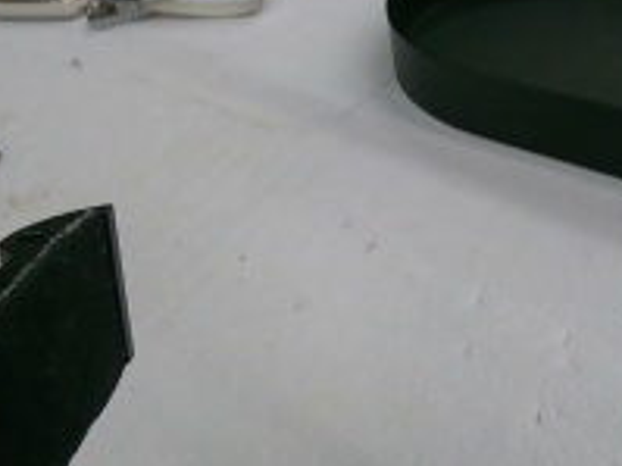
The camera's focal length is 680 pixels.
1. Give me the depth of point 567,39. Roughly is fine.
Roughly 304 mm.
2. Can you tell how far point 57,48 is from the camera? Roughly is fine.
388 mm, roughly.
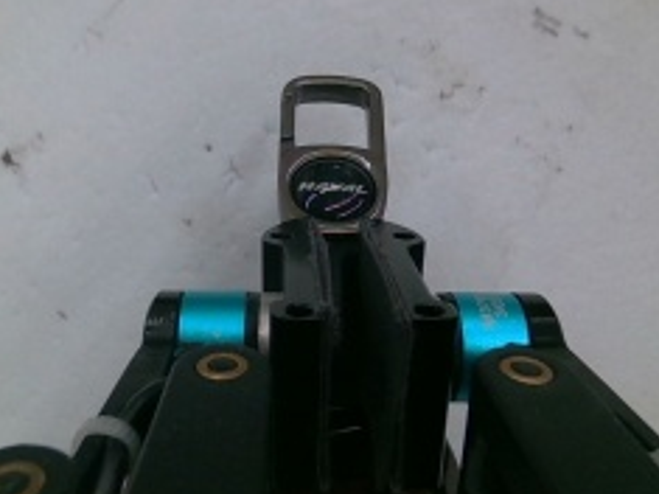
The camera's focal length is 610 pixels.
3. Give me the depth of point 91,124. Roughly is fine.
Roughly 155 mm.
4. Can you tell how far point 593,124 is from the camera? Roughly is fine.
161 mm, roughly.
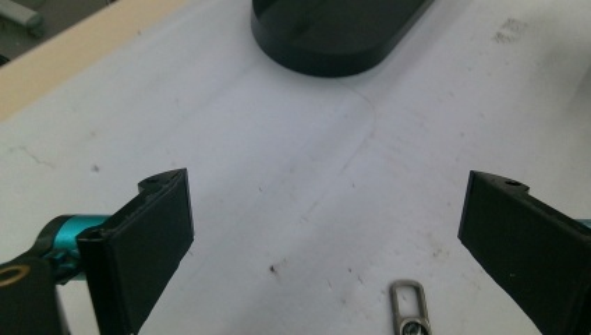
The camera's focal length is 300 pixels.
5. Give me the depth of point 541,91. Roughly is fine.
Roughly 289 mm.
6. Can you tell how far point 105,87 is from the camera? Roughly is fine.
264 mm, roughly.
